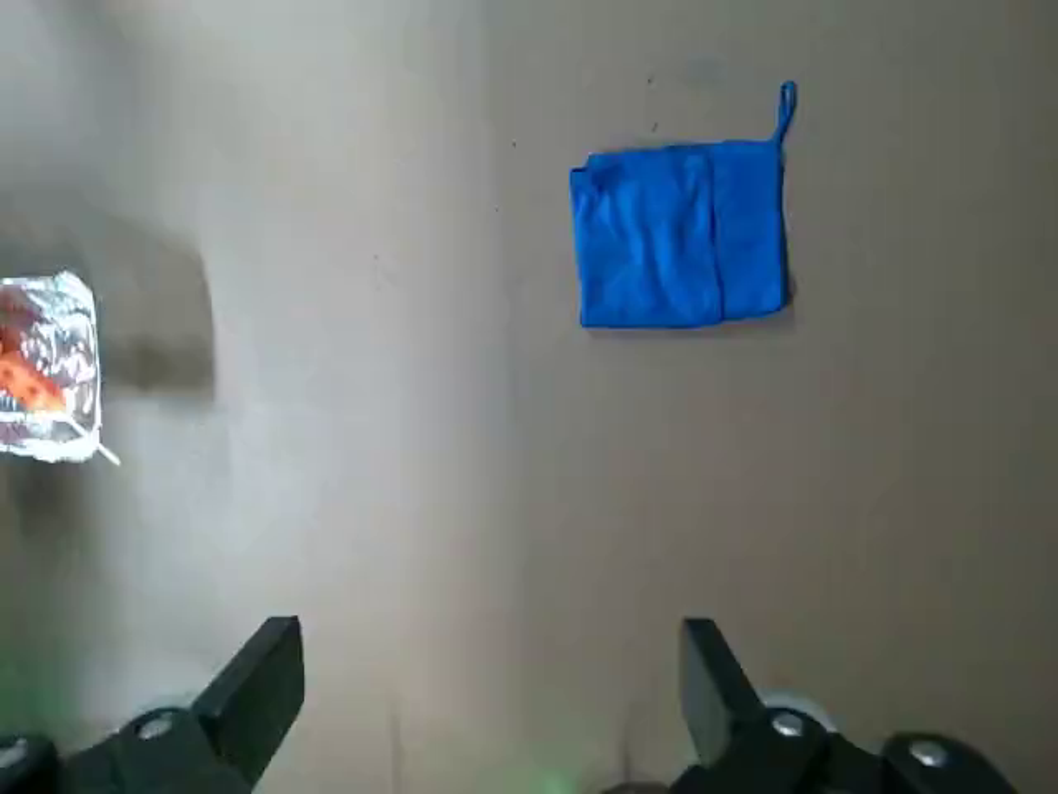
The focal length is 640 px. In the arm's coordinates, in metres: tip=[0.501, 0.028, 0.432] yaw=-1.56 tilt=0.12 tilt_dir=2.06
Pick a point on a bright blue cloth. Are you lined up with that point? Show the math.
Bright blue cloth: pixel (678, 224)
Where the gripper would land: (574, 379)
Error right in the image ≈ 0.087 m
Error up in the image ≈ 0.132 m
Image right, in the arm's axes = (cos(yaw), sin(yaw)) = (cos(-1.56), sin(-1.56)) = (0.011, -1.000)
Image up, in the arm's axes = (-sin(yaw), cos(yaw)) = (1.000, 0.011)
Move = error right × image right + error up × image up = 0.087 × (0.011, -1.000) + 0.132 × (1.000, 0.011) = (0.133, -0.086) m
Goal = tip + move = (0.501, 0.028) + (0.133, -0.086) = (0.634, -0.058) m
Length of the move = √(0.133² + (-0.086)²) = 0.158 m
Lined up (within 0.02 m)? 0.158 ≥ 0.02, so no
